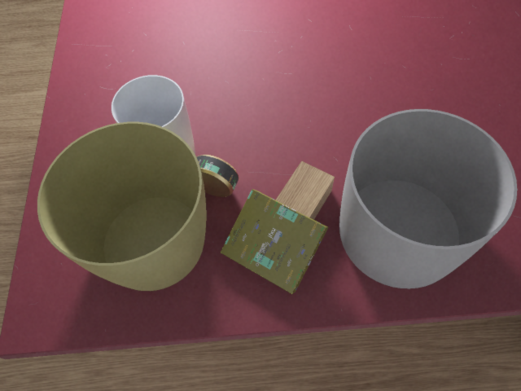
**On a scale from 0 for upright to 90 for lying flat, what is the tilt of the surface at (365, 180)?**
5 deg

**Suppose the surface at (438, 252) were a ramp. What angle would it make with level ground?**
88 deg

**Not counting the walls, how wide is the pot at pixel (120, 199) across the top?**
22 centimetres

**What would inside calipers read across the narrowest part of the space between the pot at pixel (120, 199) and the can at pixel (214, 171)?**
2 centimetres

